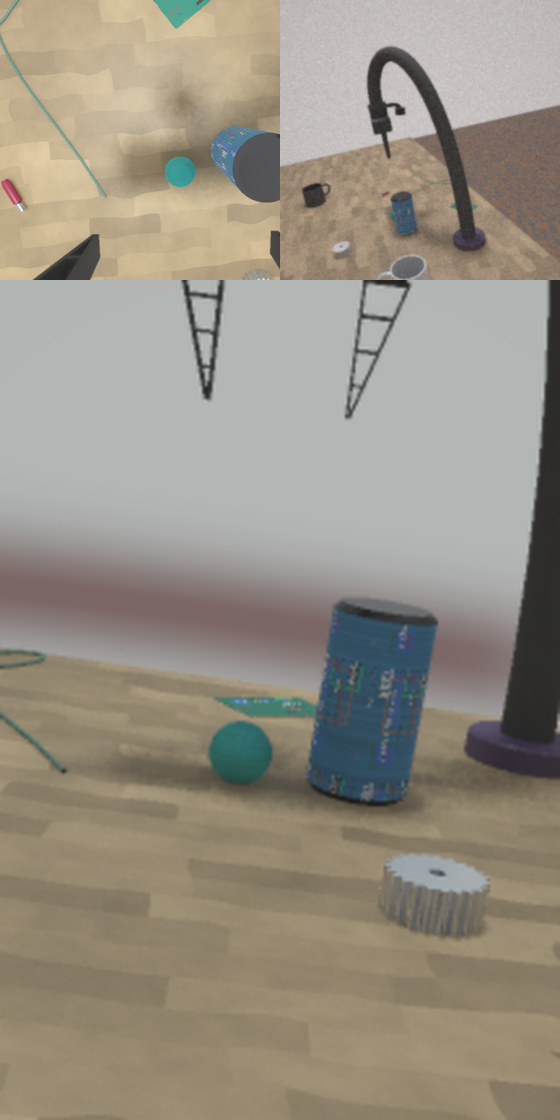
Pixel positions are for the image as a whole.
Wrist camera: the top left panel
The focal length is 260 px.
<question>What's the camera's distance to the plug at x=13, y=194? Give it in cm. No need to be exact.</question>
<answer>37 centimeters.</answer>
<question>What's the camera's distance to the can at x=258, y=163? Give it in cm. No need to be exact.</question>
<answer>22 centimeters.</answer>
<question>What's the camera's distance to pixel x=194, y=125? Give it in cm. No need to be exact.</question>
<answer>34 centimeters.</answer>
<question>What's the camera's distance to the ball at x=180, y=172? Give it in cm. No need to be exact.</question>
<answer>31 centimeters.</answer>
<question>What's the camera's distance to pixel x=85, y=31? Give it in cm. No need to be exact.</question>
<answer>34 centimeters.</answer>
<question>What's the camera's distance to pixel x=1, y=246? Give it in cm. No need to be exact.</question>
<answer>39 centimeters.</answer>
